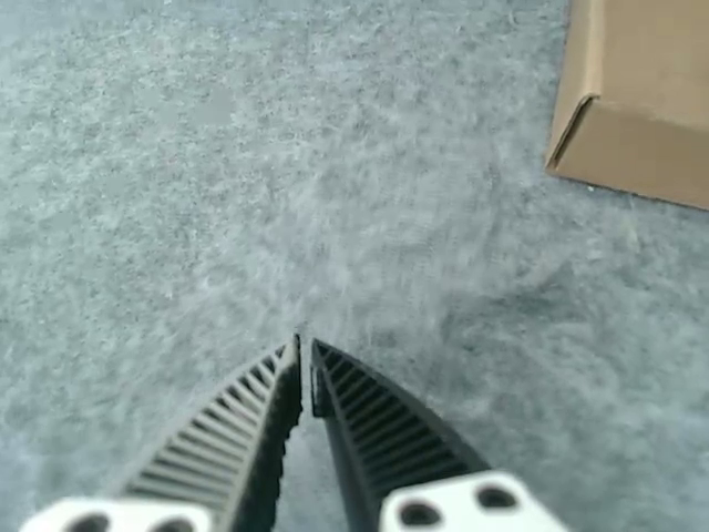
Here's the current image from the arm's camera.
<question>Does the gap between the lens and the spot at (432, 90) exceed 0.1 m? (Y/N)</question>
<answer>Y</answer>
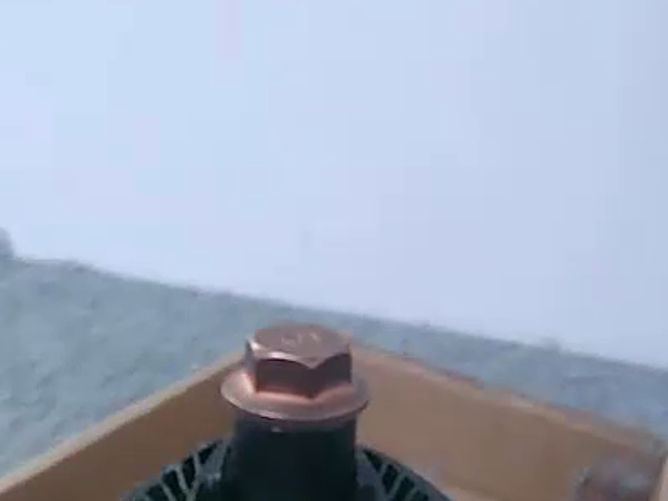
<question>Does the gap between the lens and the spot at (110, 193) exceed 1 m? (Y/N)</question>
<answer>N</answer>
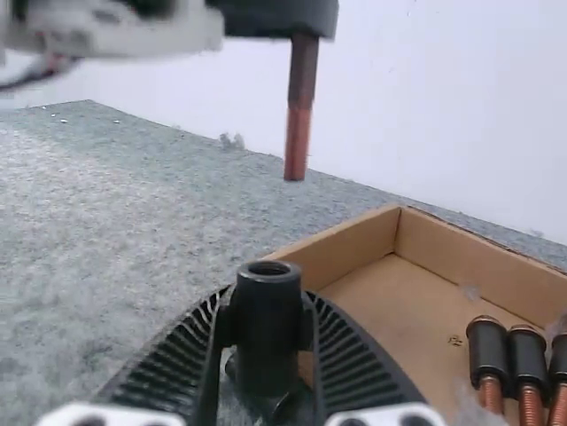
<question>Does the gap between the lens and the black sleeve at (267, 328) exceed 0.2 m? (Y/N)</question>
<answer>N</answer>
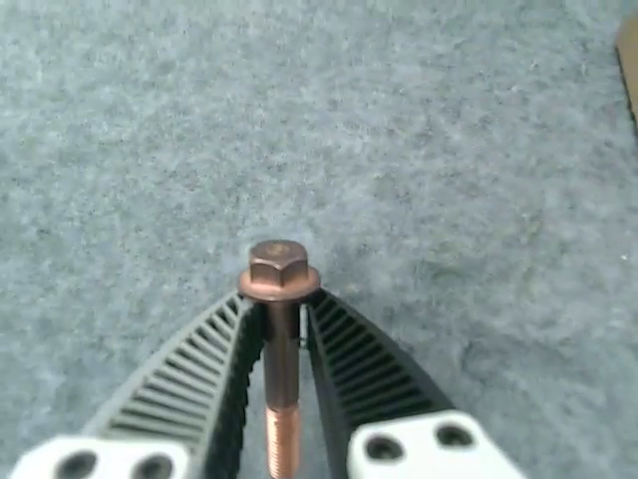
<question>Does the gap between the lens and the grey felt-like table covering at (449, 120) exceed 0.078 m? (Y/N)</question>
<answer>Y</answer>
